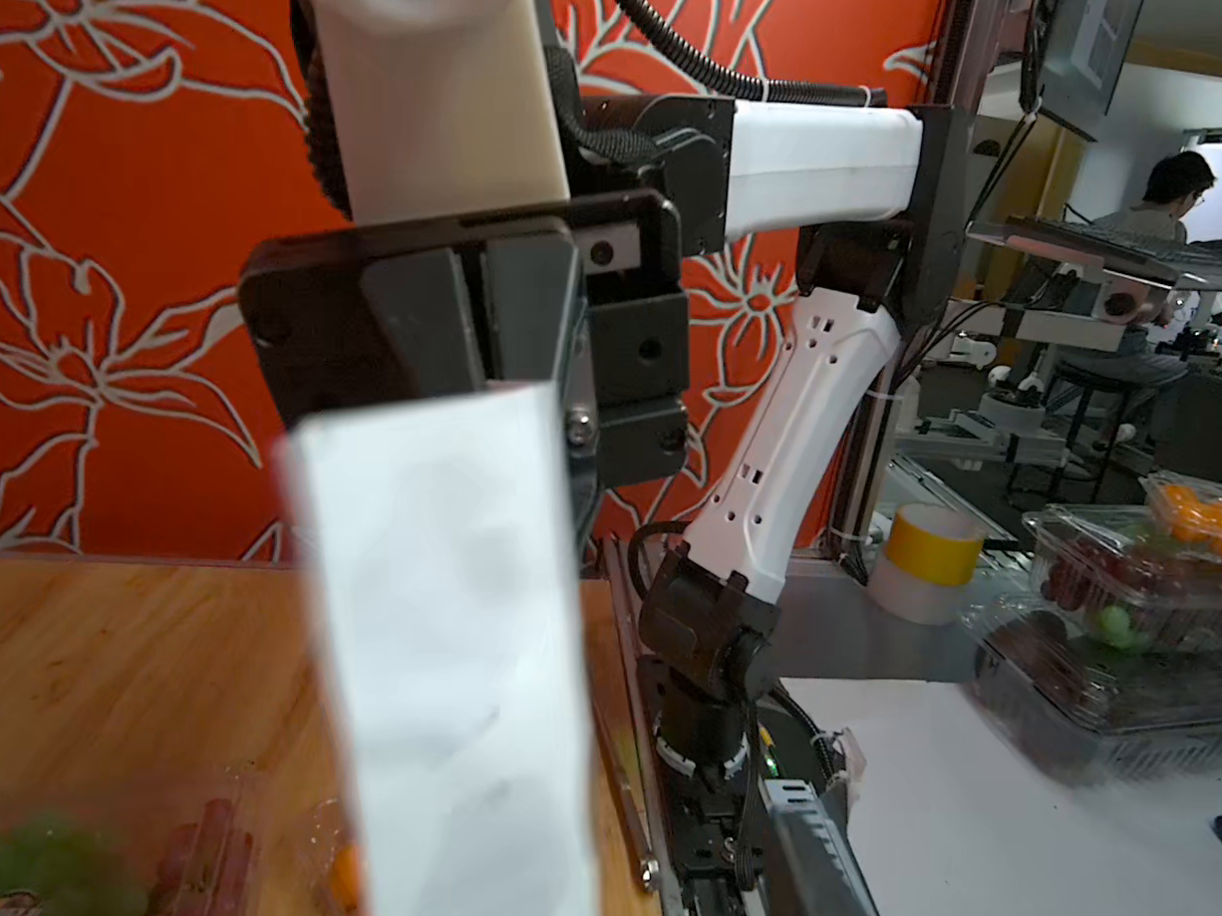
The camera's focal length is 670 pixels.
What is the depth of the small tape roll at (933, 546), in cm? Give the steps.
Actual span ~ 7.7 cm
Edge pixels: (921, 580), (947, 508)
Span in the image = sqrt((947 - 921)**2 + (580 - 508)**2) = 77 px
Distance from the camera = focal length * actual span / span in the image = 670 * 7.7 / 77 = 67.0 cm
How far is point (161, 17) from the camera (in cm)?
57.3
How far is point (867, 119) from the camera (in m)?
0.322
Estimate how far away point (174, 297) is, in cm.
64.6
